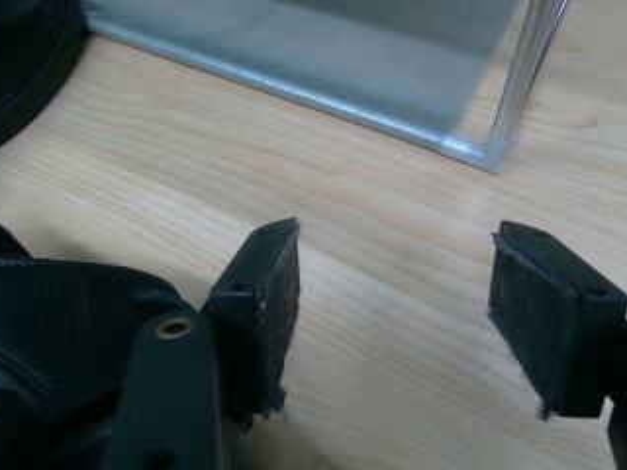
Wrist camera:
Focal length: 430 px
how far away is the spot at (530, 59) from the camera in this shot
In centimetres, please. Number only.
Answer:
16.4
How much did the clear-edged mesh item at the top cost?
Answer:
Can't tell from the photo.
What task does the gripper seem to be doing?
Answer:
The gripper is open and empty over the table, so no specific task is clear.
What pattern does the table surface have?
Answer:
Light wood grain.
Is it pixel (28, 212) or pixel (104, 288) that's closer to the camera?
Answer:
pixel (104, 288)
